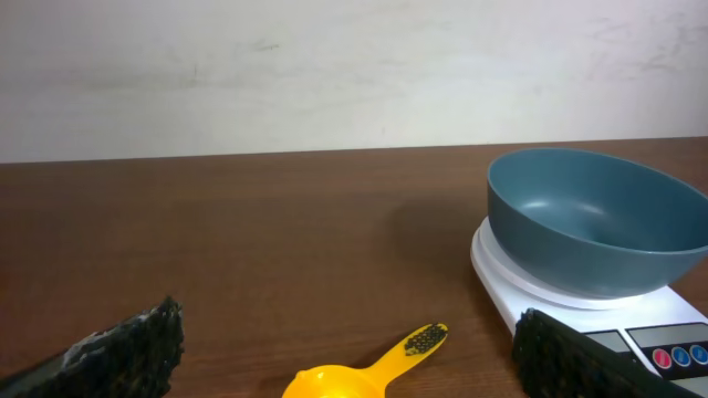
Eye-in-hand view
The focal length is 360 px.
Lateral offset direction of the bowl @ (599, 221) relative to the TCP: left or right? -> right
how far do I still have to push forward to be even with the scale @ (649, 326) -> 13.3 cm
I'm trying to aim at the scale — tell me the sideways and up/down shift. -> right: 22.9 cm and down: 13.7 cm
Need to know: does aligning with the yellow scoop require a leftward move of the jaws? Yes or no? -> yes
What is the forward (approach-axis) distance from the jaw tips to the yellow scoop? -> 8.3 cm
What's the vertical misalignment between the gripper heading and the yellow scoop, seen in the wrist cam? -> down: 13.1 cm
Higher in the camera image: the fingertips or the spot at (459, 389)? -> the fingertips
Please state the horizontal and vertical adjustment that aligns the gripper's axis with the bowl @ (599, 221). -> right: 24.2 cm and down: 10.3 cm
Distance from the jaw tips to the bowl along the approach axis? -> 23.7 cm
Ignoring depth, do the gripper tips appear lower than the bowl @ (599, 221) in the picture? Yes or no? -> yes
